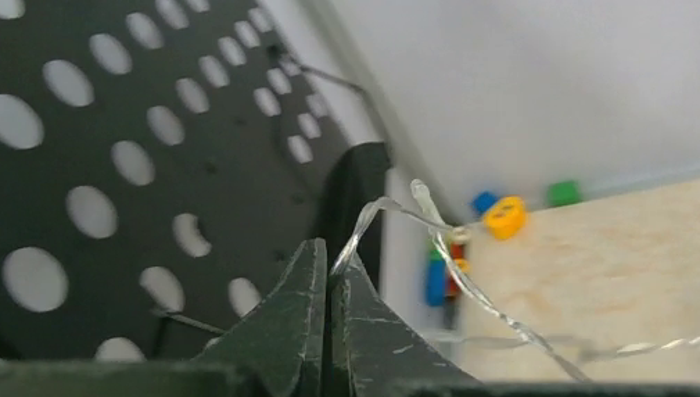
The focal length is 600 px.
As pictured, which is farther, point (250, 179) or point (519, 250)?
point (519, 250)

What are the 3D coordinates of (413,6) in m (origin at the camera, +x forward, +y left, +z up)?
(0.739, -0.078, 0.238)

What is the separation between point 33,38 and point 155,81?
0.245 feet

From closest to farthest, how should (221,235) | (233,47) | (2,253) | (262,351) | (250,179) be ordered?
(262,351)
(2,253)
(221,235)
(250,179)
(233,47)

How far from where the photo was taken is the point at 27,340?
176mm

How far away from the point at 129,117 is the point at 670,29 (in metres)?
0.668

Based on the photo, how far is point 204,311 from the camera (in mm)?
263

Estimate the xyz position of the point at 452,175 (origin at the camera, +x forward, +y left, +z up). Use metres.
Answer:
(0.934, -0.157, 0.036)

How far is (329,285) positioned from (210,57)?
29.2 centimetres

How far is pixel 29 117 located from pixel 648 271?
2.425ft

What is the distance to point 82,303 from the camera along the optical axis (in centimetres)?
20.3

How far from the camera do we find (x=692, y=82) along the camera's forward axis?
2.470 feet

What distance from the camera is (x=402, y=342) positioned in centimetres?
8.7

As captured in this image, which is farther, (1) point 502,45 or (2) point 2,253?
(1) point 502,45

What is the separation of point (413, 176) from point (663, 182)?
0.347 metres

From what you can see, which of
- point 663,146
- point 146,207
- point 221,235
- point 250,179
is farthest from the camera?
point 663,146

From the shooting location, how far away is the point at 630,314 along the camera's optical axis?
0.731 metres

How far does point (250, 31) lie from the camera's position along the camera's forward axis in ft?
1.486

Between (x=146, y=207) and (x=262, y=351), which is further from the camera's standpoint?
(x=146, y=207)

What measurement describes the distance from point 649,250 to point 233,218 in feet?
2.098

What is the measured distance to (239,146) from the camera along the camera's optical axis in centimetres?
36.0

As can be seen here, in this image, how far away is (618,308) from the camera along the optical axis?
0.743m

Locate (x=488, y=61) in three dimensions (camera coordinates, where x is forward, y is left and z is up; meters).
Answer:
(0.781, -0.179, 0.177)
